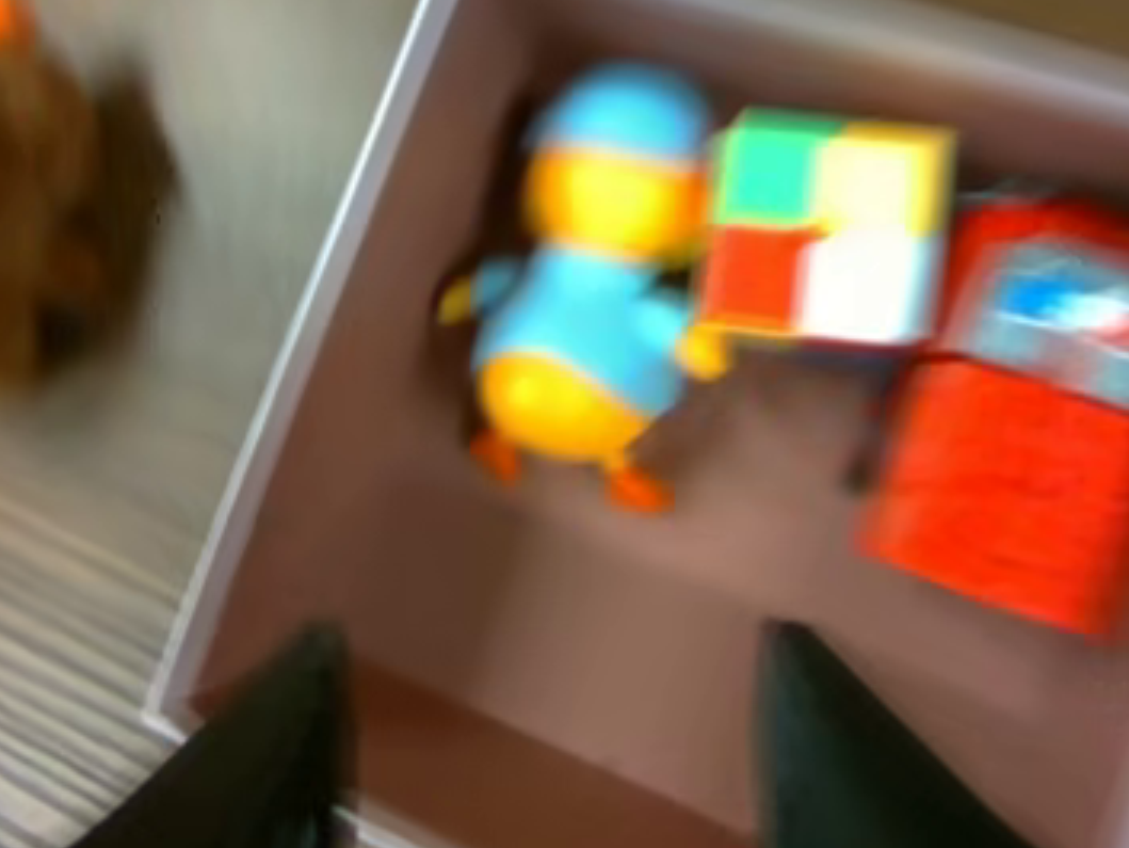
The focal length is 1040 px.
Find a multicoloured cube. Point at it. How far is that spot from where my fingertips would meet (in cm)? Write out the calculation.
Where the fingertips would meet: at (560, 666), depth: about 9.5 cm
Multicoloured cube: at (833, 187), depth: about 24.9 cm
Ahead = object depth - fingertip depth = 24.9 - 9.5 = 15.4 cm
Right of the fingertips: about 6.5 cm
Down from the fingertips: about -5.8 cm
Total distance = sqrt(ahead^2 + right^2 + down^2) = sqrt(15.4^2 + 6.5^2 + (-5.8)^2) = 17.7 cm
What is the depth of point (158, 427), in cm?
33.2
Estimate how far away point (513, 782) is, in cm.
27.2
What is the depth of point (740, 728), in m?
0.283
